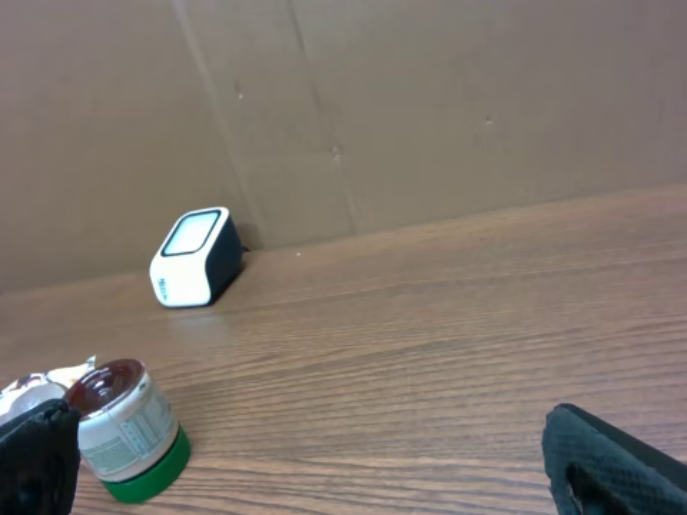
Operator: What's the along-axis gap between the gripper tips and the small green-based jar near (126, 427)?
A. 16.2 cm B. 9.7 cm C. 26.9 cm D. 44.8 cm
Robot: A.
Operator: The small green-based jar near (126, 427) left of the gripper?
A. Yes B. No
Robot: A.
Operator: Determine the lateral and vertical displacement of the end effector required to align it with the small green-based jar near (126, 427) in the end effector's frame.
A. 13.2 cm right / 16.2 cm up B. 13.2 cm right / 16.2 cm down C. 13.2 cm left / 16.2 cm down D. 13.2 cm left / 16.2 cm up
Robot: C.
